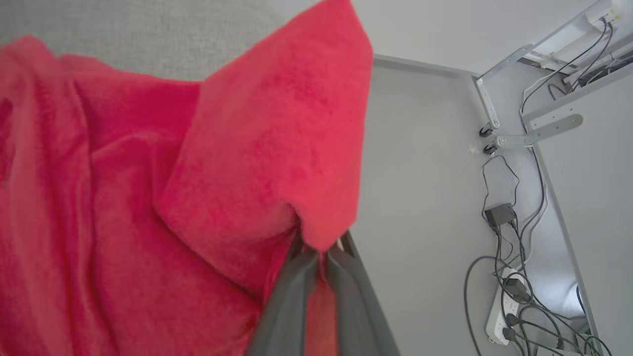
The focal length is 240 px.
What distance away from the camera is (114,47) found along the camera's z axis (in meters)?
0.187

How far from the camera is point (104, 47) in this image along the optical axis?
184 millimetres

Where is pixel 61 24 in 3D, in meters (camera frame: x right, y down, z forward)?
(-0.197, -0.118, 0.176)

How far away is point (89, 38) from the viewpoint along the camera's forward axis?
0.181m

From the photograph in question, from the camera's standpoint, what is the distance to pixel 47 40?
167 millimetres

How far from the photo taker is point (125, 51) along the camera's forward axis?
0.191 meters

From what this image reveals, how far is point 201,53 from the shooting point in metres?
0.223

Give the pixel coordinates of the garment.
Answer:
(247, 163)

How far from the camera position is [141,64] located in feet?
0.635

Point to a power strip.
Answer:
[508, 302]

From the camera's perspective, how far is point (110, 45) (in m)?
0.187
